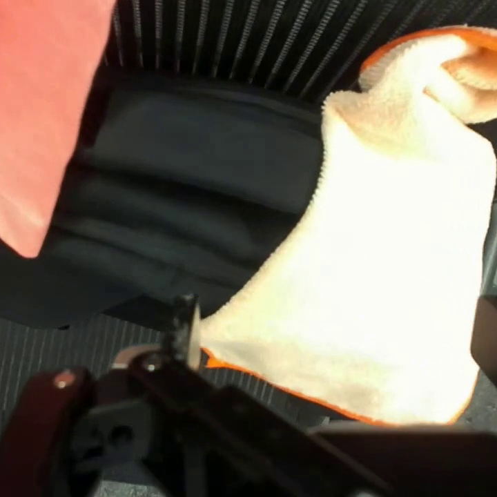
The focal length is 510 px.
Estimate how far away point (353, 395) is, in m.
0.246
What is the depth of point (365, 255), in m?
0.202
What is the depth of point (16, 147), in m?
0.193
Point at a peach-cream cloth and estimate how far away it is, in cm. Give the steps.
Location: (346, 323)
Edges: (319, 401), (470, 27)
Size in pixels = sqrt((470 - 319)**2 + (401 - 27)**2) = 403 px
Physical size ~ 18.0 cm
Depth = focal length * physical size / size in pixels = 510 * 18.0 / 403 = 22.8 cm
